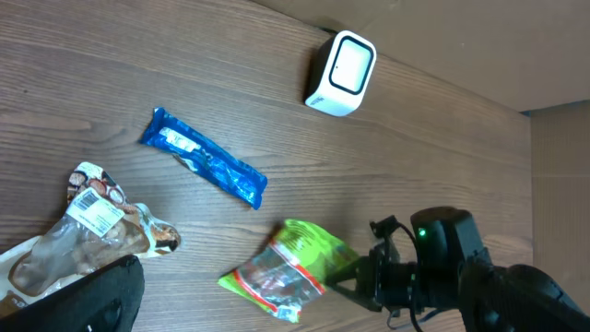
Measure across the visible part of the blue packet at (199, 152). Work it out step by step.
True size: about 18.3 cm
Edge pixels: (150, 124), (262, 189)
Size in pixels = sqrt((262 - 150)^2 + (189 - 124)^2) = 129 px
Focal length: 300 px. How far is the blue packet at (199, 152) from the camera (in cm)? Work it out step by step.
Depth = focal length * true size / size in pixels = 300 * 18.3 / 129 = 42.6 cm
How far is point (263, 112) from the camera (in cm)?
50.4
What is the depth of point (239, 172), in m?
0.45
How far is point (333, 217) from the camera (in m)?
0.56
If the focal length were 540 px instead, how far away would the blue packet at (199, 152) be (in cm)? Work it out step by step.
Depth = focal length * true size / size in pixels = 540 * 18.3 / 129 = 76.6 cm
